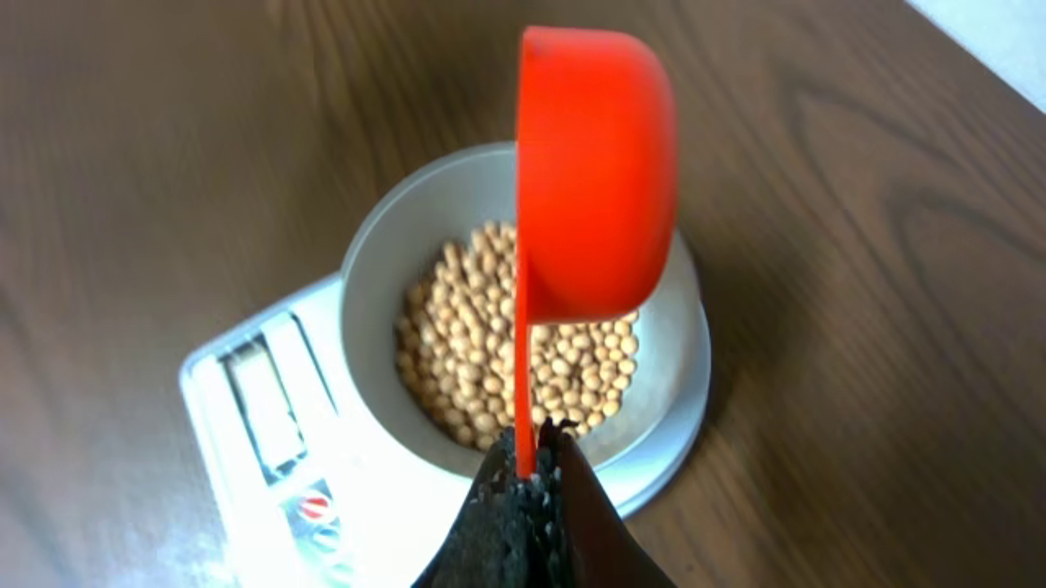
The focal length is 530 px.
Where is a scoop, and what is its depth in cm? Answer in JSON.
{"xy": [597, 106], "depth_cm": 9.2}
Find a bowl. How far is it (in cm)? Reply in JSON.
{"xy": [455, 195], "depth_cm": 20.5}
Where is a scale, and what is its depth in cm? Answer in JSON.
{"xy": [335, 505], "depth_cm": 21.5}
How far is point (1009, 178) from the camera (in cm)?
27.9
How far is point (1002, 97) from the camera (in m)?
0.299
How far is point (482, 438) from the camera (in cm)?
19.4
